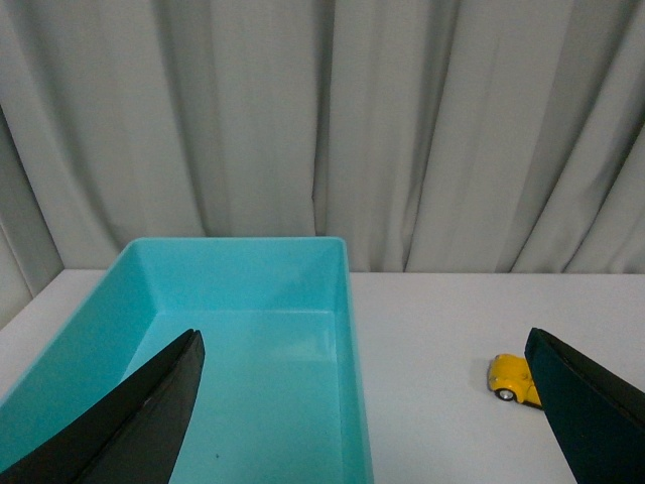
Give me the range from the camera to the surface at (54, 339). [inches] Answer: 12.6 in.
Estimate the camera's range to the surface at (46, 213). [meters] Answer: 0.523 m.
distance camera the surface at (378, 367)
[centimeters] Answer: 42.4 cm.
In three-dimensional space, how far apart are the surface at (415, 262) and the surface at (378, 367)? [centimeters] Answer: 18.4 cm.
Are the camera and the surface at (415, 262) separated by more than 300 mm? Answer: Yep.
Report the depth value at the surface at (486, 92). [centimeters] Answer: 41.7 cm.
